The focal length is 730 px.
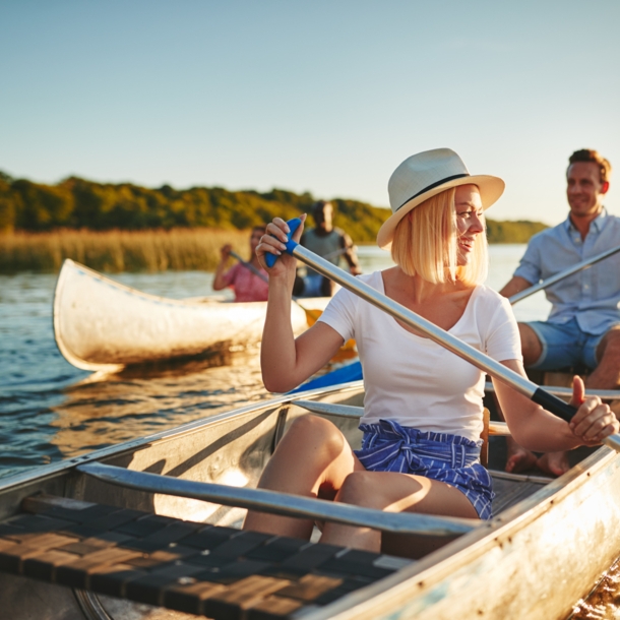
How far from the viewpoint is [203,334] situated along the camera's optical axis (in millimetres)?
7023

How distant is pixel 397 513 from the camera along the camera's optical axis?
4.76 feet

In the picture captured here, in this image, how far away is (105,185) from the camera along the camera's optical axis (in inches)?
1586

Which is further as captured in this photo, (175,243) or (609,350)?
(175,243)

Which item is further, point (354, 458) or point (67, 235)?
point (67, 235)

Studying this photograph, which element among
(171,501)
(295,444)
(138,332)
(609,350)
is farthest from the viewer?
(138,332)

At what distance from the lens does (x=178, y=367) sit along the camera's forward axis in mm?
6945

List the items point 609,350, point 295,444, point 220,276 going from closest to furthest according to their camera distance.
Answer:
point 295,444 → point 609,350 → point 220,276

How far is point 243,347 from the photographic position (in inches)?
307

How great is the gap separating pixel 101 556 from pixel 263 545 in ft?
1.01

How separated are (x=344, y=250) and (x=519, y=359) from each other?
6.58m

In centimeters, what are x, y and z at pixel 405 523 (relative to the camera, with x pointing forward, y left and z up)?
(143, -19, -42)

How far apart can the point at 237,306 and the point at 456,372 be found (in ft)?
17.8

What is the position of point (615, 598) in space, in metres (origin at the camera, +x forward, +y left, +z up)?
(2.39, -1.00, -0.94)

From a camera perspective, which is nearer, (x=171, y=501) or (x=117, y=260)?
(x=171, y=501)

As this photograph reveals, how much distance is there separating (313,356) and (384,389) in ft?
0.70

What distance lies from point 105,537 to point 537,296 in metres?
17.0

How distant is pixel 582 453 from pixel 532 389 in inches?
67.0

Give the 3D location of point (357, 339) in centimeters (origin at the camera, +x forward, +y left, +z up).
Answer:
(203, -13, -8)

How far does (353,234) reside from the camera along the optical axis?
51.6 m

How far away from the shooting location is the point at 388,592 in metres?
1.15

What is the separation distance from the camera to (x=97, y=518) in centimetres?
159

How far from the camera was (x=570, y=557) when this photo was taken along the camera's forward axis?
1.84 m
